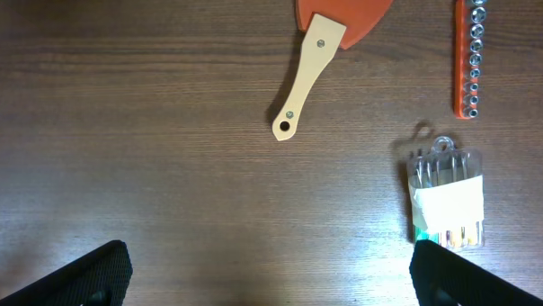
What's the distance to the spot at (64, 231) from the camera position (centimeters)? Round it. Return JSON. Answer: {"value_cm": 35}
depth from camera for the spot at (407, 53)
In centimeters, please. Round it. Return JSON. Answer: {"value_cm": 30}
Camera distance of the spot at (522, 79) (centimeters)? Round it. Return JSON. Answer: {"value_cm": 30}
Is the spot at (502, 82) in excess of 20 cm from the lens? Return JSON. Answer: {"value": true}
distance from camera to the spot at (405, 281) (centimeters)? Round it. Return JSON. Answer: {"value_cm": 35}
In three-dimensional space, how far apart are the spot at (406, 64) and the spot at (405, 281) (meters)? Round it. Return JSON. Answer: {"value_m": 0.25}
